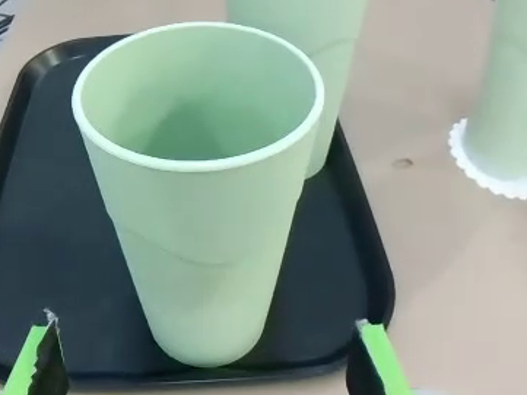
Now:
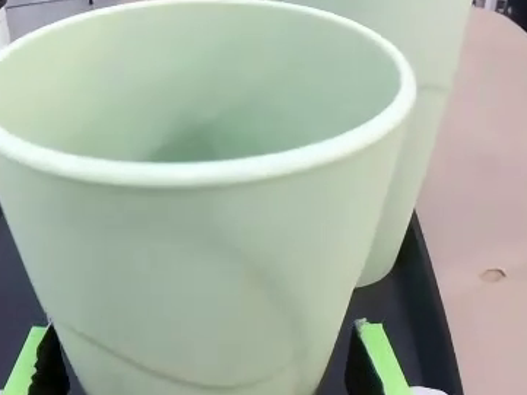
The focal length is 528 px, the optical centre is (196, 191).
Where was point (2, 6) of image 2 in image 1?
out of view
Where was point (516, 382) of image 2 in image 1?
[426, 242]
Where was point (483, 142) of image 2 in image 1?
[393, 54]
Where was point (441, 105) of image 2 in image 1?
[352, 50]
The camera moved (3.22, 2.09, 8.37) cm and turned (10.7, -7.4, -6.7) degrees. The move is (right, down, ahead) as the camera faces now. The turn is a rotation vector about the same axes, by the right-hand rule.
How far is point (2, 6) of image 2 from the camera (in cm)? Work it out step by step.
In image 1: out of view, so can't triangulate
Estimated depth ≈ 64.2 cm
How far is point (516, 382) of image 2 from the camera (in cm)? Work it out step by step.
In image 1: (426, 242)
Lens distortion: too large to triangulate
Estimated depth ≈ 20.5 cm
